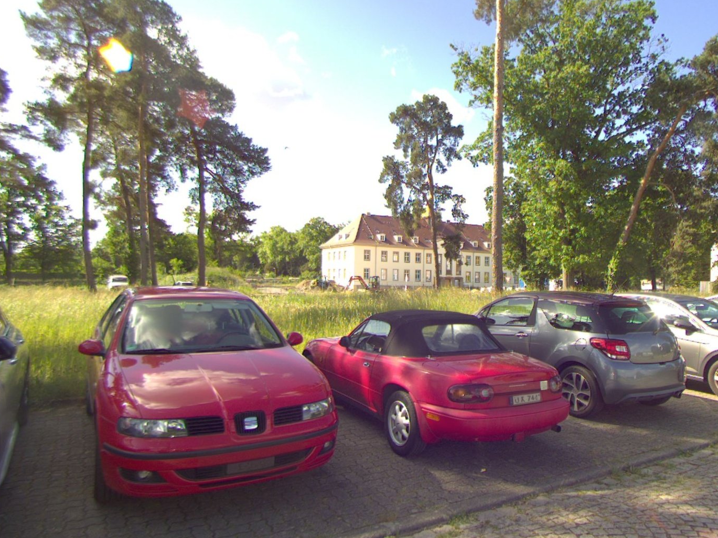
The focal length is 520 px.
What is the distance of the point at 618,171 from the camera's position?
139 ft

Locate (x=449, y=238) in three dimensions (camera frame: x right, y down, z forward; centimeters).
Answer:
(1000, -320, 5592)

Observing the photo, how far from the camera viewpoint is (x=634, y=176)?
44.1m

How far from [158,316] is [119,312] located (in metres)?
0.88

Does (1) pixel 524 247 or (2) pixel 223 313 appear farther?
(1) pixel 524 247

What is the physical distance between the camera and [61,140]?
124 ft

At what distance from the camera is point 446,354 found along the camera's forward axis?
4726mm

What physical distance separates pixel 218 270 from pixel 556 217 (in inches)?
1762

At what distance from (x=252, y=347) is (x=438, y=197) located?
5554cm

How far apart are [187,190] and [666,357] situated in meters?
41.8

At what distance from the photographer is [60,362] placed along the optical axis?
22.1ft

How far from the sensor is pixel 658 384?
588 centimetres

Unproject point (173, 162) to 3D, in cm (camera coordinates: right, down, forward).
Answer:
(-1465, -811, 4263)

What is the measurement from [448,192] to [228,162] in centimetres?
2292

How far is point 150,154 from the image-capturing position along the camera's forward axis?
1617 inches

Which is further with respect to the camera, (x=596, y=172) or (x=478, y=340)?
(x=596, y=172)

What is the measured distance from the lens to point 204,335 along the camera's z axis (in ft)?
18.6

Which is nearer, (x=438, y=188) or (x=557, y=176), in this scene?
(x=557, y=176)

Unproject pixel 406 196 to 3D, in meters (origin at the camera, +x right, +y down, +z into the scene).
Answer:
(5.29, -7.73, 56.83)

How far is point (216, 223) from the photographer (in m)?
48.5

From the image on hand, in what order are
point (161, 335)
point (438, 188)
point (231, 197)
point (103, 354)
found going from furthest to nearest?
1. point (438, 188)
2. point (231, 197)
3. point (161, 335)
4. point (103, 354)

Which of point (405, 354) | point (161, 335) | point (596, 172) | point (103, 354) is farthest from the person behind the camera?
point (596, 172)

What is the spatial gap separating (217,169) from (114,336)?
45.0 meters
